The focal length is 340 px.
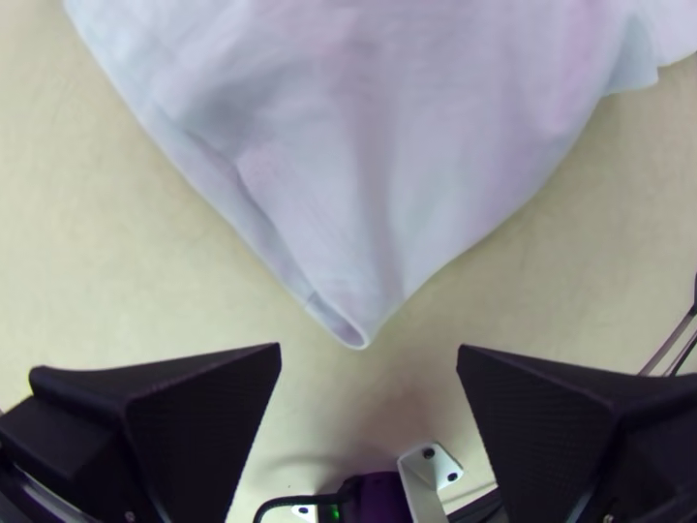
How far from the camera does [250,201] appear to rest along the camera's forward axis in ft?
0.426

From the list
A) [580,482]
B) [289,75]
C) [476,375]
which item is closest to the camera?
[580,482]

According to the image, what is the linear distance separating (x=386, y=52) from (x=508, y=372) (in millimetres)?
124

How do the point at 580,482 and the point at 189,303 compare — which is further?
the point at 189,303

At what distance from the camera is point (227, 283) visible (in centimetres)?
13.9

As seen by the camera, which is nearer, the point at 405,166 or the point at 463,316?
the point at 405,166

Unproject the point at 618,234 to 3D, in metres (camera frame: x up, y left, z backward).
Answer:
(0.017, -0.160, -0.152)

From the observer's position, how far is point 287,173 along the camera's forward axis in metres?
0.128

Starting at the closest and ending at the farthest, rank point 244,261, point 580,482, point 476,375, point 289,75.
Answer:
point 580,482, point 476,375, point 289,75, point 244,261

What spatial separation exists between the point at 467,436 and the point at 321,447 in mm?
91

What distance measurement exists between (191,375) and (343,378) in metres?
0.108

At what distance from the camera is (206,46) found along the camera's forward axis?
0.108 metres

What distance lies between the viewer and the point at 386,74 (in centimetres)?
12.0

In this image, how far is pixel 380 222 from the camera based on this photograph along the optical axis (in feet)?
0.451

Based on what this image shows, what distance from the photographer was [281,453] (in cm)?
17.1

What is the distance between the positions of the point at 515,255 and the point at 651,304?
0.500ft

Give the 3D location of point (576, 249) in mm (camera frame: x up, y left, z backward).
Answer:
(7, -123, -151)

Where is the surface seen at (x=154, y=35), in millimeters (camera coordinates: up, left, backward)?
(99, 87, -102)

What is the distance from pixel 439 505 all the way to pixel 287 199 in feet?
0.688

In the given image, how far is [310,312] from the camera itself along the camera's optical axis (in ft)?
0.479

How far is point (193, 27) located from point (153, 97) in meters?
0.034

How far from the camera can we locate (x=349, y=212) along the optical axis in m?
0.135

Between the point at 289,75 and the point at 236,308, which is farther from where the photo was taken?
the point at 236,308
